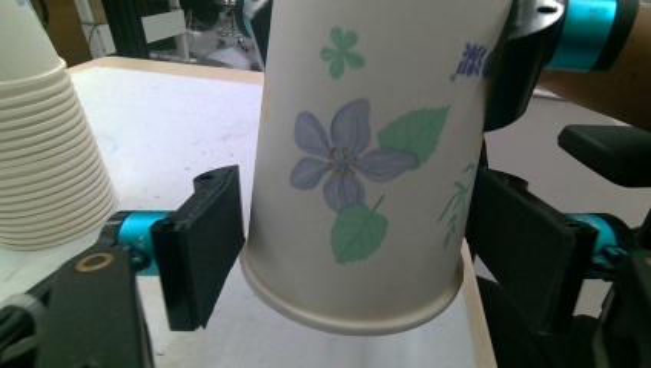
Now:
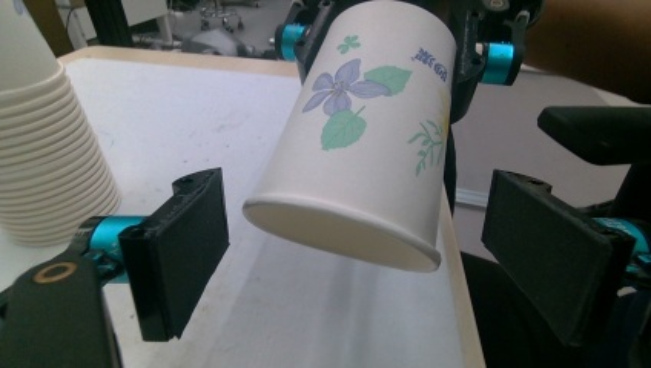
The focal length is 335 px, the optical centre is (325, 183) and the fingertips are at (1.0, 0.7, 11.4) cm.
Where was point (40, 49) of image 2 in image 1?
[40, 42]
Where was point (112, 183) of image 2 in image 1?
[110, 186]
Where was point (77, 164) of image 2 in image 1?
[74, 163]
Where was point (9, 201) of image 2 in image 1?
[2, 200]
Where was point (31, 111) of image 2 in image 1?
[26, 104]
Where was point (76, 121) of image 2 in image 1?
[74, 118]
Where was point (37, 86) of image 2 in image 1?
[35, 79]
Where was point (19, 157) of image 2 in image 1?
[11, 152]
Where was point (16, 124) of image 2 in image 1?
[10, 117]
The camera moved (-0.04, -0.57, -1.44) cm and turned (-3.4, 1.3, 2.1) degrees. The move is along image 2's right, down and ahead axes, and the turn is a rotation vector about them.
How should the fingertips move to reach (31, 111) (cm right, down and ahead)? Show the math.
Match in image 1: (26, 104)
Lens distortion: small
Without the rotation = (26, 104) rotated by (3.4, -1.3, -2.1) degrees = (4, 92)
Disparity in x = 4 - 31 = -27 px
Pixels from centre = 4 - 325 = -321 px
Depth = (focal length · move right - pixels from centre · move ahead) / disparity = (335 · (-0.04) - (-321) · (-1.44)) / (-27) = (-13.4 - 462.24) / (-27) = -475.64 / (-27) = 17.6 cm
Right of the camera ≈ -15.7 cm
Down from the camera ≈ -3.9 cm
From the fingertips = (right, down, depth) - fingertips = (-15.7, -3.9, 17.6) - (1.0, 0.7, 11.4) = (-16.7, -4.6, 6.2) cm
If I closed now, would that point be between the fingertips? no
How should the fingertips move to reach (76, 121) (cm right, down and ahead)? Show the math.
Match in image 1: (74, 118)
Lens distortion: small
Without the rotation = (74, 118) rotated by (3.4, -1.3, -2.1) degrees = (56, 105)
Disparity in x = 56 - 76 = -20 px
Pixels from centre = 56 - 325 = -269 px
Depth = (focal length · move right - pixels from centre · move ahead) / disparity = (335 · (-0.04) - (-269) · (-1.44)) / (-20) = (-13.4 - 387.36) / (-20) = -400.76 / (-20) = 20.0 cm
Right of the camera ≈ -15.1 cm
Down from the camera ≈ -3.8 cm
From the fingertips = (right, down, depth) - fingertips = (-15.1, -3.8, 20.0) - (1.0, 0.7, 11.4) = (-16.1, -4.5, 8.6) cm
If I closed now, would that point be between the fingertips? no
